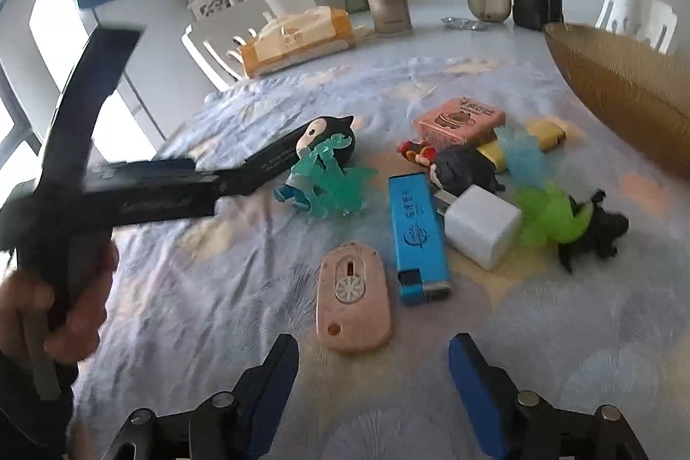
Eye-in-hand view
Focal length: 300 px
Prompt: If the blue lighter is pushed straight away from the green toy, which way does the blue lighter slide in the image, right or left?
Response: Left.

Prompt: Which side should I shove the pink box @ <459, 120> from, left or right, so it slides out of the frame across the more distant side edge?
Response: Right.

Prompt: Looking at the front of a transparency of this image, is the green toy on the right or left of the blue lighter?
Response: Right.

